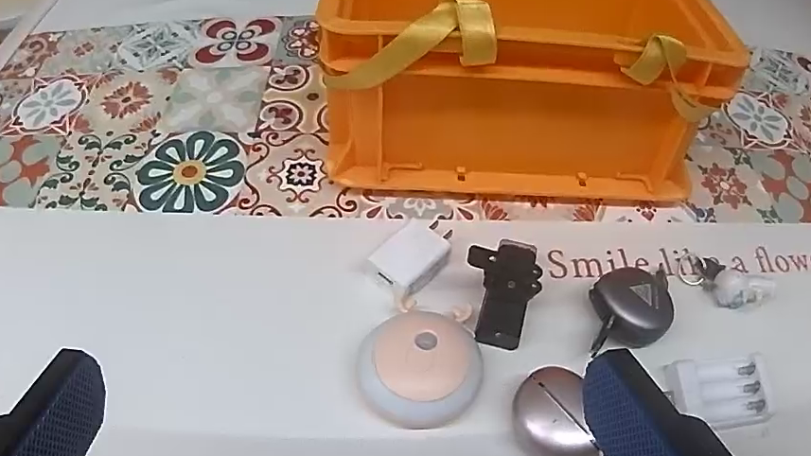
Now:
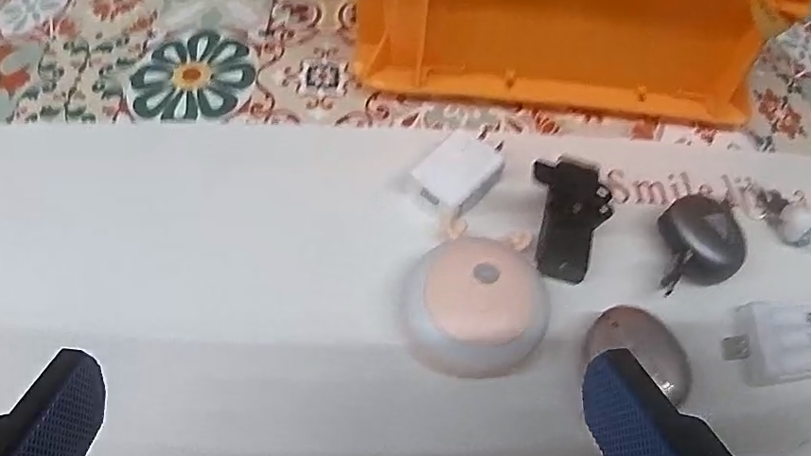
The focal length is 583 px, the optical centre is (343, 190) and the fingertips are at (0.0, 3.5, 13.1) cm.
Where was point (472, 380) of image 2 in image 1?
[414, 430]
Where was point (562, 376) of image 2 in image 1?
[495, 426]
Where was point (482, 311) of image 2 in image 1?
[421, 372]
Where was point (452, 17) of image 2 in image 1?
[408, 122]
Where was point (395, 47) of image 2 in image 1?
[358, 150]
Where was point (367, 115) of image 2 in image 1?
[337, 209]
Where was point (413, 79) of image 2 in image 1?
[376, 177]
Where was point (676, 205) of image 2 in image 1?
[605, 278]
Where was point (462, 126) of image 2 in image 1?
[418, 216]
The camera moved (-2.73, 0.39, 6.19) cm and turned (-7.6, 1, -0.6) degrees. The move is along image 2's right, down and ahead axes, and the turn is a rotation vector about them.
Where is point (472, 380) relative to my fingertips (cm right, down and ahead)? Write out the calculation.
In image 1: (414, 430)
Lens distortion: large, but it mostly cancels out here
Without the rotation = (414, 430) rotated by (7.6, -1, 0.6) degrees = (399, 344)
Shift in x = 399 − 472 = -73 px
Pixels from centre = 399 − 343 = 56 px
Depth = (focal length × move right − pixels from centre × move ahead) / shift = (583 × (-2.73) − 56 × 6.19) / (-73) = (-1591.59 − 346.64) / (-73) = -1938.23 / (-73) = 26.6 cm
Right of the camera ≈ 6.2 cm
Down from the camera ≈ 9.2 cm
Offset = (right, down, depth) − fingertips = (6.2, 9.2, 26.6) − (0.0, 3.5, 13.1) = (6.2, 5.7, 13.5) cm
Between the fingers? no
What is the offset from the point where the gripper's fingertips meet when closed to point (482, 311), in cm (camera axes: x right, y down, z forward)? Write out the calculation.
In image 1: (421, 372)
Lens distortion: small
Without the rotation = (421, 372) rotated by (7.6, -1, 0.6) degrees = (407, 290)
Shift in x = 407 − 482 = -75 px
Pixels from centre = 407 − 343 = 64 px
Depth = (focal length × move right − pixels from centre × move ahead) / shift = (583 × (-2.73) − 64 × 6.19) / (-75) = (-1591.59 − 396.16) / (-75) = -1987.75 / (-75) = 26.5 cm
Right of the camera ≈ 6.5 cm
Down from the camera ≈ 5.7 cm
Offset = (right, down, depth) − fingertips = (6.5, 5.7, 26.5) − (0.0, 3.5, 13.1) = (6.5, 2.2, 13.4) cm
Between the fingers? no
